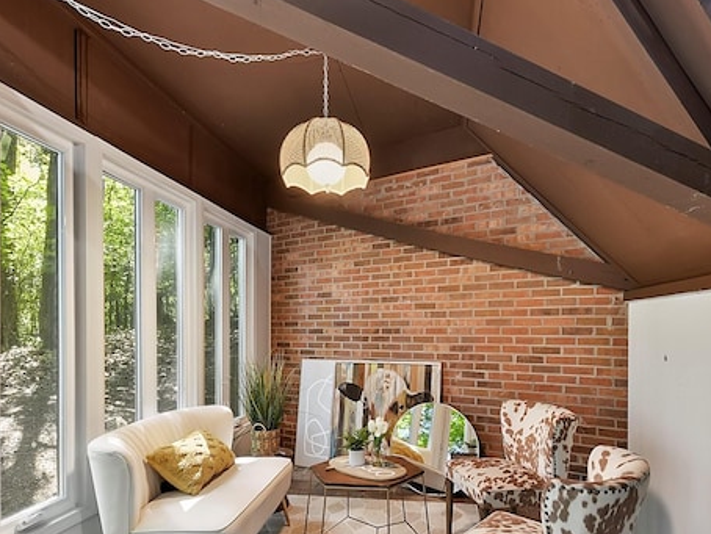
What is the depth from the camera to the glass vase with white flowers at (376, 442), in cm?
247.3
